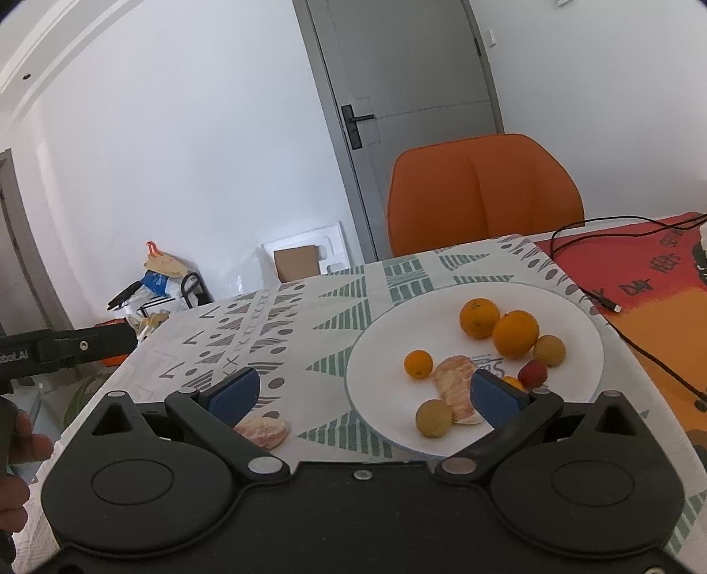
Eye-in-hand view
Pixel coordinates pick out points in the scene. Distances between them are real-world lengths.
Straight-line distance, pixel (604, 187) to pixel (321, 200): 132 centimeters.
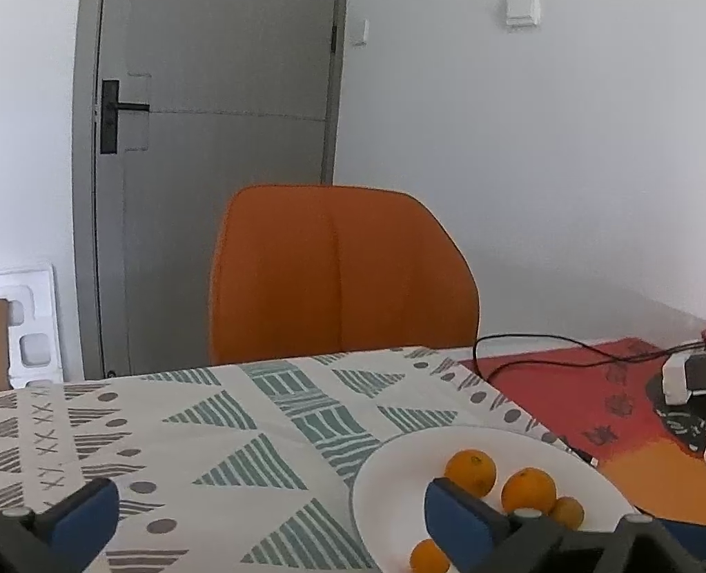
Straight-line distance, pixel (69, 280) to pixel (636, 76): 161 centimeters.
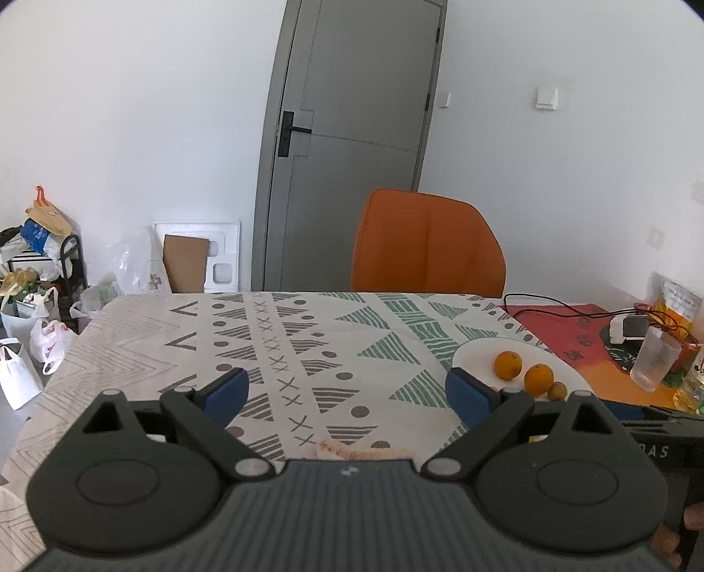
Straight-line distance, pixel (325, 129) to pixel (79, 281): 154 centimeters.
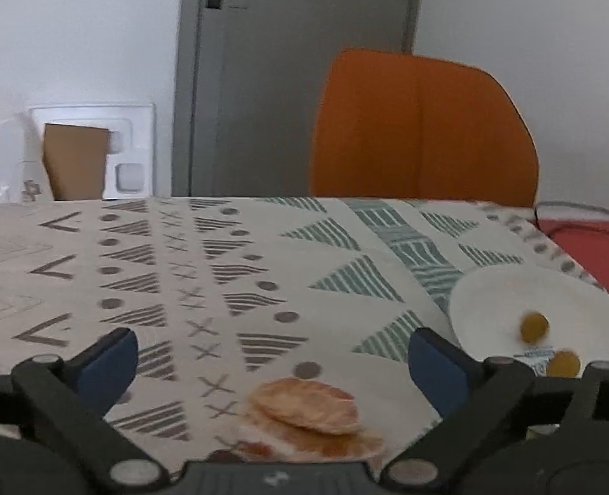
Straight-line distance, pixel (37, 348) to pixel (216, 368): 12 centimeters.
